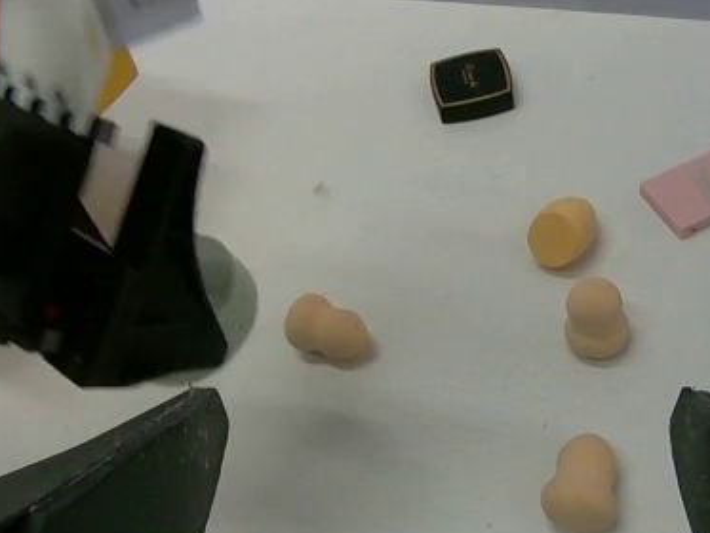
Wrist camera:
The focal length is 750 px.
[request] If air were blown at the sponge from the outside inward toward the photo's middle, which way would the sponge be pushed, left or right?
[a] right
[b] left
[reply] [b]
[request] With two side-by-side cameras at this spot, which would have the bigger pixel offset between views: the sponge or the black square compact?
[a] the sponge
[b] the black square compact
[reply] [a]
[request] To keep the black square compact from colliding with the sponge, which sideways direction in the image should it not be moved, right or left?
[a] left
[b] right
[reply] [b]
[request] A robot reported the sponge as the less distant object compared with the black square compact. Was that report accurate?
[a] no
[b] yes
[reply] [b]
